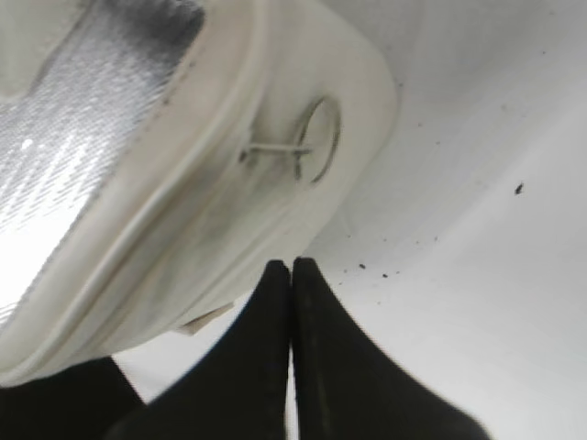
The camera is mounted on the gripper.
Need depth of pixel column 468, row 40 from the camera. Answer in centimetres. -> 18.3
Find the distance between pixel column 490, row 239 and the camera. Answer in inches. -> 7.3
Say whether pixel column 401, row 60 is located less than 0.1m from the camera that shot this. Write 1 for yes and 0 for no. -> 0
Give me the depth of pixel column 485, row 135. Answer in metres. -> 0.183
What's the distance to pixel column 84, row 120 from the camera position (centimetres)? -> 10.4
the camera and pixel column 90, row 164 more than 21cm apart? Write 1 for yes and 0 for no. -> 0
